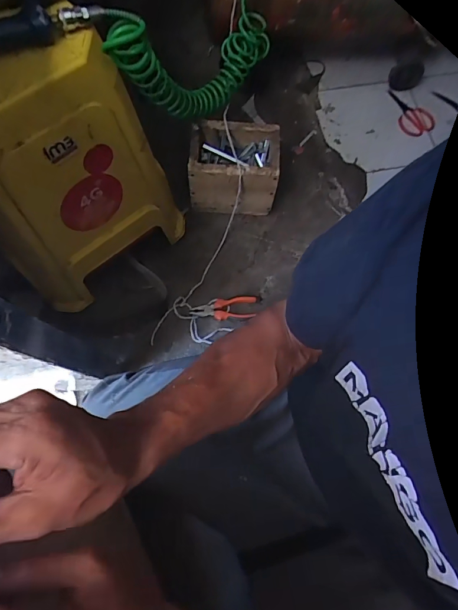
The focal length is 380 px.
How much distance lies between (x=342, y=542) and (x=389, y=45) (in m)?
1.26

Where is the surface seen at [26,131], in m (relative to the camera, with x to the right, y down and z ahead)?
(-0.265, -0.227, 0.501)

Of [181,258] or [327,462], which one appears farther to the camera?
[181,258]

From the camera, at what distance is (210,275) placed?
3.023ft

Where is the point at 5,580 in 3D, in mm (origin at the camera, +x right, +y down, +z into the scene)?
(-124, 152, 212)

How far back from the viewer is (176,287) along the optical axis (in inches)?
35.24

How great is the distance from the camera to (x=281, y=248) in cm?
95.8

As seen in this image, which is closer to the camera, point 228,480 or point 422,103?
point 228,480

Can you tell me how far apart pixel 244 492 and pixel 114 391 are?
24.1 centimetres

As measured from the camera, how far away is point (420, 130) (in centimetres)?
107.3

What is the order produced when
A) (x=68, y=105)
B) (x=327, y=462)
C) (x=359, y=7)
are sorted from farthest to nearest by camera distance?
(x=359, y=7) → (x=68, y=105) → (x=327, y=462)

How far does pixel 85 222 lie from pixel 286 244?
48.4cm

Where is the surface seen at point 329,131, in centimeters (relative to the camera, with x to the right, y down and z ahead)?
(28.6, -49.4, 109.1)

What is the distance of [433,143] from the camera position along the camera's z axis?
104.4 cm

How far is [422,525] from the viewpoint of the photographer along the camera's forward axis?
0.26 m

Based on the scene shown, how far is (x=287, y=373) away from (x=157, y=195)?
543 millimetres

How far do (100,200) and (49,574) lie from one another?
580 mm

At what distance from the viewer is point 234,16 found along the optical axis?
0.94 meters

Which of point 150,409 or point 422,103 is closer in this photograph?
point 150,409

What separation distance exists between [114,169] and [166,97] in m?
0.18

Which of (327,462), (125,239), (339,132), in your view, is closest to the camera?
(327,462)

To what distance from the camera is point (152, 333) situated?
87.1cm

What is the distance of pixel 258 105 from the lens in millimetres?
1111
